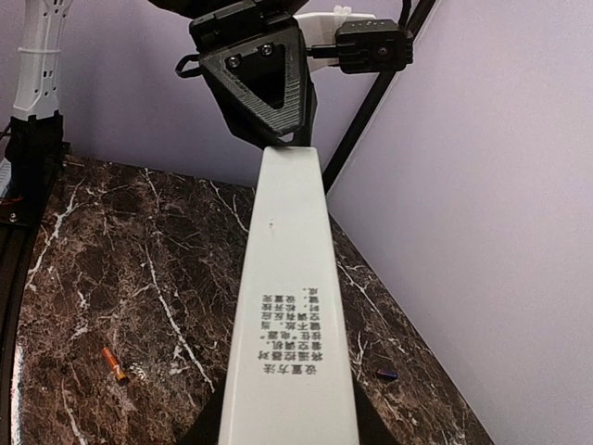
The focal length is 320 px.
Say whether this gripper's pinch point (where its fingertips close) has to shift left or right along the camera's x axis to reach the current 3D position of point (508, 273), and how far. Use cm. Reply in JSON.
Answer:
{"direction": "right", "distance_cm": 42.5}

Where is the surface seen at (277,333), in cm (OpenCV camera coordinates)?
(-0.2, 2.7, 7.5)

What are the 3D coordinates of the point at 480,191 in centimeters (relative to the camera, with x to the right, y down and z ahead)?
(40.2, -6.6, 57.7)

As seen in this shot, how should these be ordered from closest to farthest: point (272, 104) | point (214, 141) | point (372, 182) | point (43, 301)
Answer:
point (272, 104) → point (43, 301) → point (214, 141) → point (372, 182)

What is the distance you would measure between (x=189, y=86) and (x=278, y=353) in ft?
2.26

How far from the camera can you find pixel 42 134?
35.9 centimetres

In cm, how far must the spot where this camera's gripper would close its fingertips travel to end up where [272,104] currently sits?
15.8

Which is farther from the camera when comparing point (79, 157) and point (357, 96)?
point (357, 96)

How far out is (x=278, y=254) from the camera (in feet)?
0.32

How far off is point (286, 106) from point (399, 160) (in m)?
0.68

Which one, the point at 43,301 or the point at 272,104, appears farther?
the point at 43,301

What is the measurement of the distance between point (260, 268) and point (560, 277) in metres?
0.60

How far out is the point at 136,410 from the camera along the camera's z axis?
0.27 metres

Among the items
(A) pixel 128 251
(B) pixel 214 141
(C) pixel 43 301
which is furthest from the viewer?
(B) pixel 214 141

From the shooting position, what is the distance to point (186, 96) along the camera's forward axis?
64.7cm

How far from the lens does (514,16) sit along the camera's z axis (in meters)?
0.49

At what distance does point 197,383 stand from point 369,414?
1.086 feet

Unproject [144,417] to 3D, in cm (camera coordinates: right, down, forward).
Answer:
(-15.2, 20.5, 26.9)

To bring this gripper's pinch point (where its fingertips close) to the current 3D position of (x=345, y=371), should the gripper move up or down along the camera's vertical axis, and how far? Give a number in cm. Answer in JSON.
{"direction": "up", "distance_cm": 1.8}

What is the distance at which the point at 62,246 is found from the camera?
38.8 centimetres

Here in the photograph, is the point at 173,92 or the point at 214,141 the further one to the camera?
the point at 214,141

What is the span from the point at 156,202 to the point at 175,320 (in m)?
0.28

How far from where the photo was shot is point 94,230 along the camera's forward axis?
44.9cm

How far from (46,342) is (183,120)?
55.2 cm

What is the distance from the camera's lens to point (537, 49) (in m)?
0.46

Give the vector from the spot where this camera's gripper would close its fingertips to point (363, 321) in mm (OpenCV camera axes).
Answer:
(145, 135, 483)

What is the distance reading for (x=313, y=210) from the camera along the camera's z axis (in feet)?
0.38
